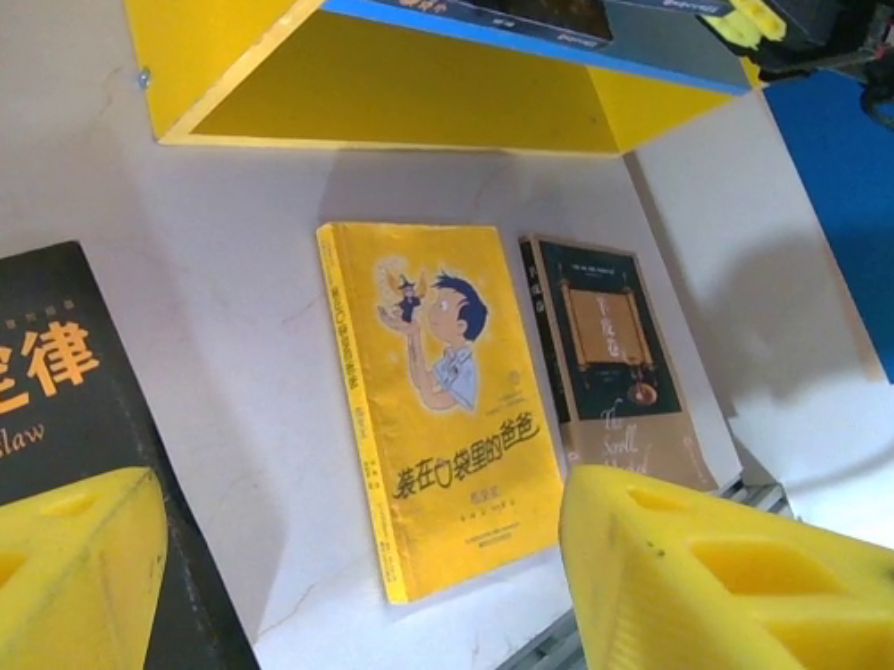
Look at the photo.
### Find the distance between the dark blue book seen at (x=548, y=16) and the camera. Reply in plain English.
Roughly 36.9 cm.

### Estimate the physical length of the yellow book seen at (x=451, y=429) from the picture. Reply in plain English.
Maybe 20.8 cm.

